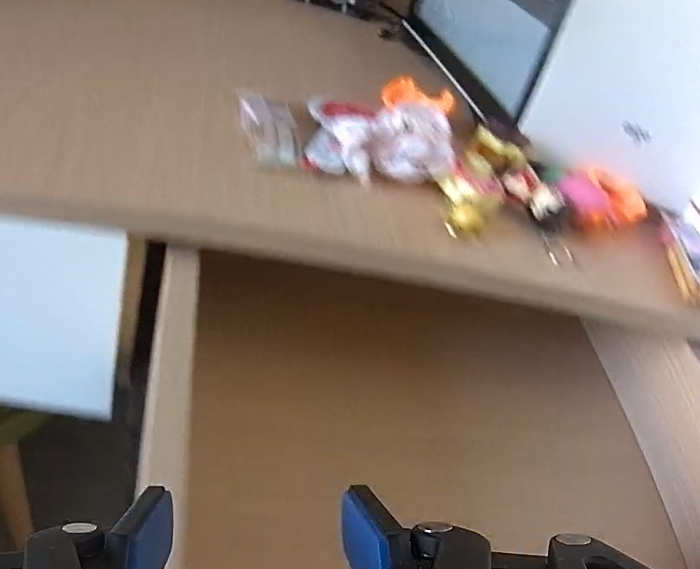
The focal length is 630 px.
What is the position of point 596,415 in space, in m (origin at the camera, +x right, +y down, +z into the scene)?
(0.206, 0.102, 0.488)

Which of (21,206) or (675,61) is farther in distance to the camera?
(675,61)

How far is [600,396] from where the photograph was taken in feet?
1.668

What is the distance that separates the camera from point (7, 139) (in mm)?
308

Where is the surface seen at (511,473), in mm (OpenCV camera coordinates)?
(114, 126, 412)

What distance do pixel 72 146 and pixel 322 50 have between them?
1.102ft

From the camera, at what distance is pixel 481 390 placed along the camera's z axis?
462 mm

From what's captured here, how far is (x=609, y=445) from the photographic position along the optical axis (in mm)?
469

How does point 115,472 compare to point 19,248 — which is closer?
point 19,248

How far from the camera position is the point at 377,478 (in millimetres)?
372

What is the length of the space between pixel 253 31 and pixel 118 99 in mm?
239

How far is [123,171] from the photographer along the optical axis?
1.036 ft

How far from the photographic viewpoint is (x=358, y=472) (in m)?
0.369

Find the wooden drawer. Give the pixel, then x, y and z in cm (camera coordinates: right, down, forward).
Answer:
(390, 415), at (2.7, 8.6, 41.3)

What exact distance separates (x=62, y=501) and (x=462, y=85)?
884 mm

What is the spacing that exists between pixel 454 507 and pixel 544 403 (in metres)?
0.142

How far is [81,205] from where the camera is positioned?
0.290m

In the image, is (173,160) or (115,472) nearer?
(173,160)
